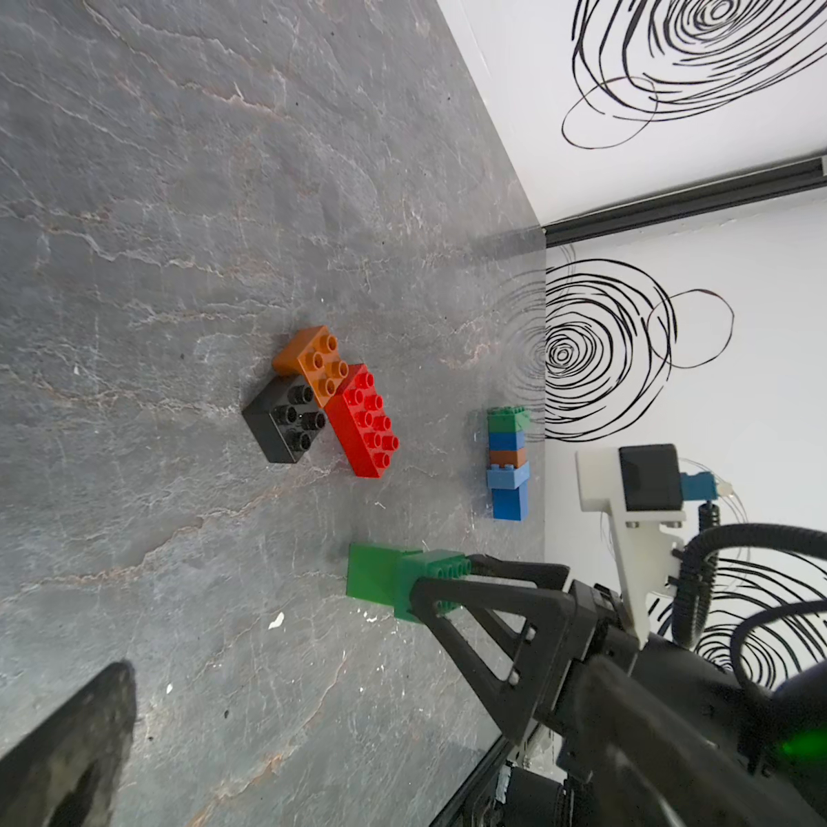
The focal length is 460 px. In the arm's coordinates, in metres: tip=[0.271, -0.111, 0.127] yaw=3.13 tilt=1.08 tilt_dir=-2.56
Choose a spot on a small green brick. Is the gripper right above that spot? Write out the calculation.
Small green brick: pixel (369, 584)
Spot straight below the gripper: (64, 584)
Error right in the picture ≈ 0.170 m
Error up in the picture ≈ -0.038 m
Picture right, in the arm's axes = (cos(yaw), sin(yaw)) = (cos(3.13), sin(3.13)) = (-1.000, 0.012)
Picture up, in the arm's axes = (-sin(yaw), cos(yaw)) = (-0.012, -1.000)
Move = error right × picture right + error up × picture up = 0.170 × (-1.000, 0.012) + (-0.038) × (-0.012, -1.000) = (-0.170, 0.040) m
Goal = tip + move = (0.271, -0.111) + (-0.170, 0.040) = (0.101, -0.071) m
Distance to move = √((-0.170)² + 0.040²) = 0.175 m
Lined up (within 0.02 m)? 0.175 ≥ 0.02, so no
